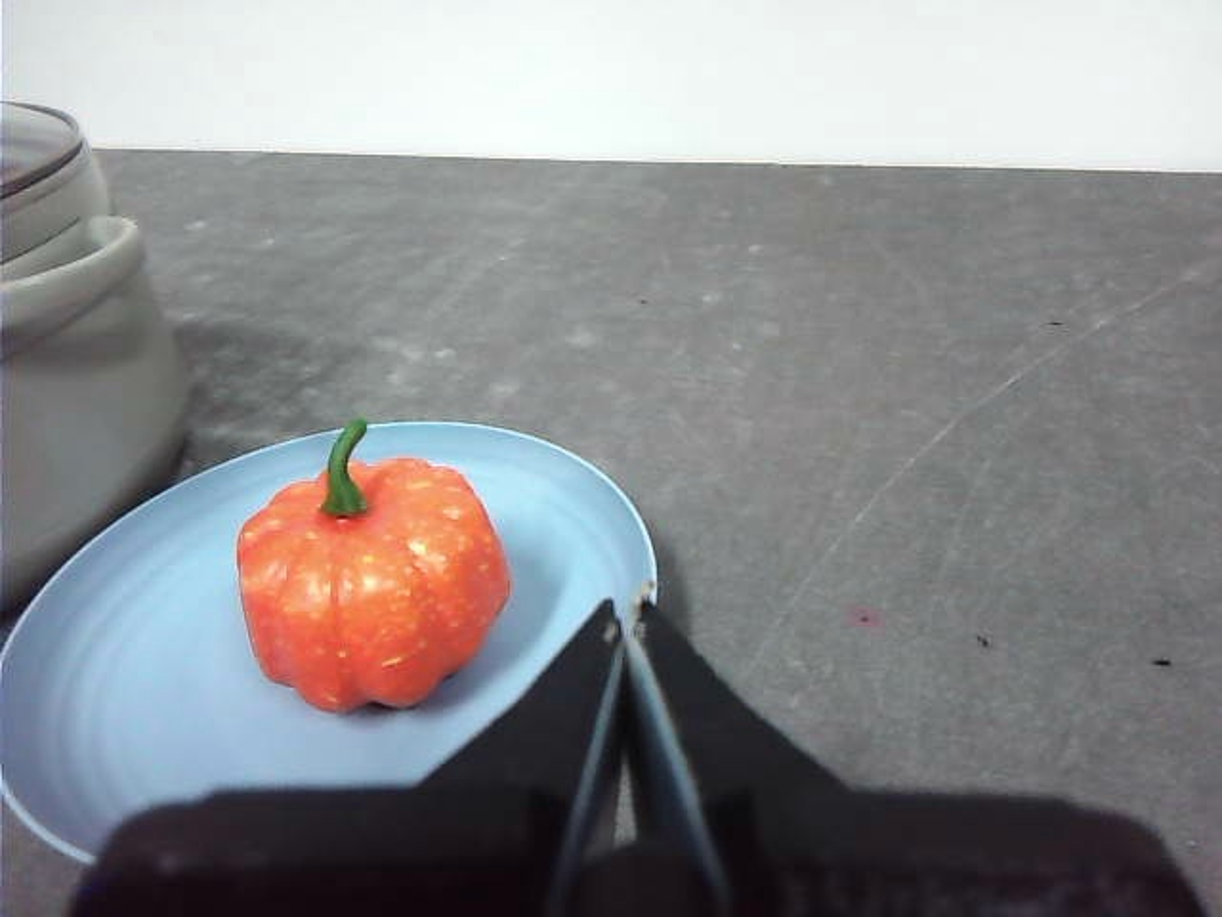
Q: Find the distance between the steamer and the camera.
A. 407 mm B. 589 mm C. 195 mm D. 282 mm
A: D.
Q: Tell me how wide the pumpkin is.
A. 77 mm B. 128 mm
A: A.
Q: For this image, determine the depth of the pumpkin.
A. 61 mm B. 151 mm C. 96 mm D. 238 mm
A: D.
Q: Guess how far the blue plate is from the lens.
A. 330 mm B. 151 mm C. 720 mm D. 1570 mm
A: A.
